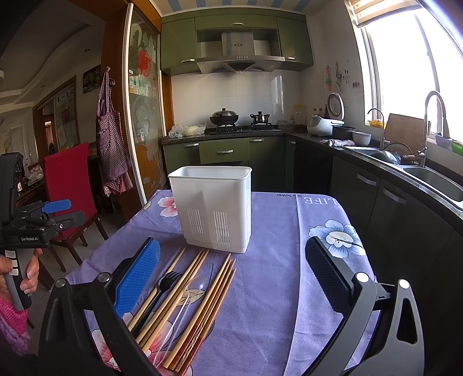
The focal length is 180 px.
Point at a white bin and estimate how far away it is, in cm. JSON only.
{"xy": [213, 207], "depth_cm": 29.8}
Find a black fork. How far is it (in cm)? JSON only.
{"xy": [162, 289], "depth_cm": 25.0}
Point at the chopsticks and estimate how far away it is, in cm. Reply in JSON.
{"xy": [208, 295], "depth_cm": 24.2}
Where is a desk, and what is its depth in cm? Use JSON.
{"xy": [275, 289], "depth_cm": 24.5}
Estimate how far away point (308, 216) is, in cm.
42.6
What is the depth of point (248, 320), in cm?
20.0
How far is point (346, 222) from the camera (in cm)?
37.5
